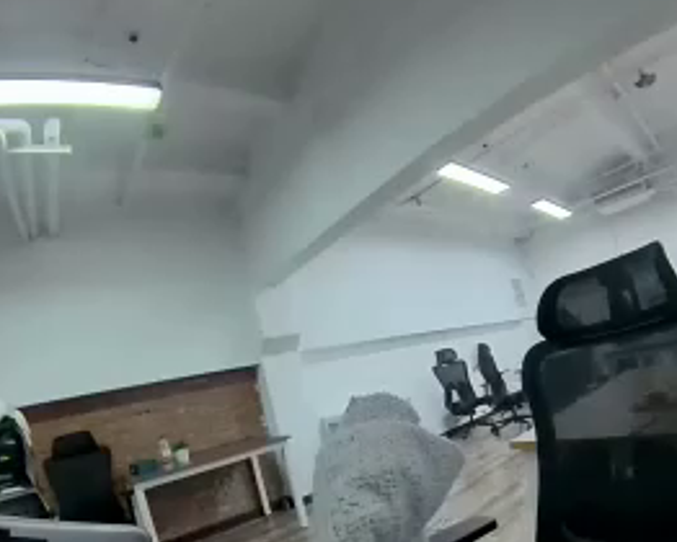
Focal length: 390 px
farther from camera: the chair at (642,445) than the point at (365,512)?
Yep

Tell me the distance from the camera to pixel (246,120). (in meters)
3.16 meters

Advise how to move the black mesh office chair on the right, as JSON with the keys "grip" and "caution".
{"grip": "Hold the sturdy frame of the backrest rather than the headrest", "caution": "Push slowly, since it may roll or swivel, and keep clear of nearby furniture"}

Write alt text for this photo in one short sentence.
A tilted view of a white-walled office with a brick section, black chairs and a table.

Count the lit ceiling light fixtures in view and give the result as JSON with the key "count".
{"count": 3}

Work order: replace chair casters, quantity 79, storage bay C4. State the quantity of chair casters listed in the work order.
79 casters

